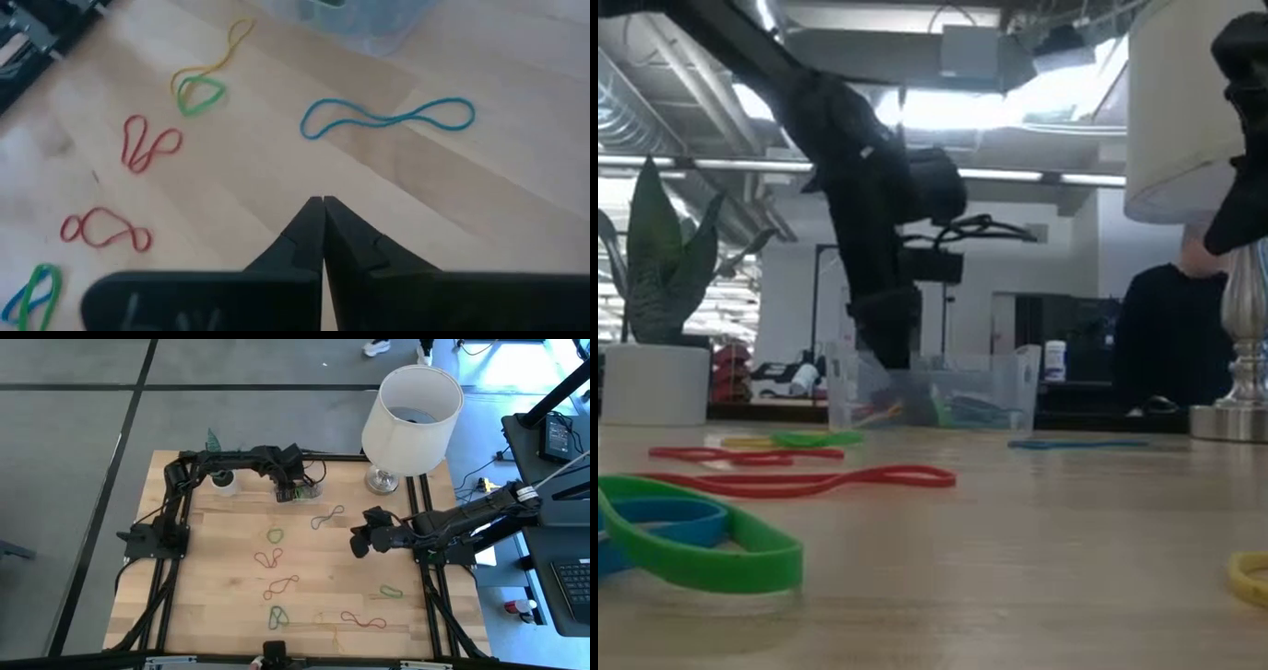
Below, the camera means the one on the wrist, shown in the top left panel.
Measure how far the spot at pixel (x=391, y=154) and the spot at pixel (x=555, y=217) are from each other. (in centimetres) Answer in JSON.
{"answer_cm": 11.4}

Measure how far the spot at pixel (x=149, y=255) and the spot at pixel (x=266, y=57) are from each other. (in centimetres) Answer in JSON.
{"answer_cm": 24.3}

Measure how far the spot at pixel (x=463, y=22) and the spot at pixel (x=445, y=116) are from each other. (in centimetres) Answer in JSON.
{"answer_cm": 9.9}

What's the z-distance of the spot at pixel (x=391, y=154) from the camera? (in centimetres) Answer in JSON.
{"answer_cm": 24.7}

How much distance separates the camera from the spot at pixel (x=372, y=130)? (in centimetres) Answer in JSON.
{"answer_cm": 26.1}

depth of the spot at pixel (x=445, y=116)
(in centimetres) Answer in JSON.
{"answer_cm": 24.4}

